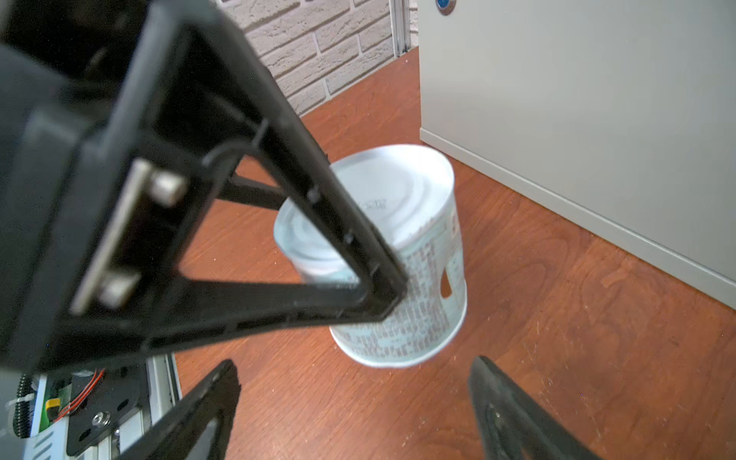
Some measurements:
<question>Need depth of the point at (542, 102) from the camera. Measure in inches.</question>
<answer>9.2 inches or so.</answer>
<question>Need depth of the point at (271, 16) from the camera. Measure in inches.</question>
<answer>19.9 inches or so.</answer>
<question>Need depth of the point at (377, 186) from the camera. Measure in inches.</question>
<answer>4.2 inches or so.</answer>
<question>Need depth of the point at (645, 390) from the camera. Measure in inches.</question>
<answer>7.1 inches or so.</answer>
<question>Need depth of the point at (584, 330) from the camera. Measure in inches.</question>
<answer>8.3 inches or so.</answer>
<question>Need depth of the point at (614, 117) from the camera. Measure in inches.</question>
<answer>7.8 inches or so.</answer>
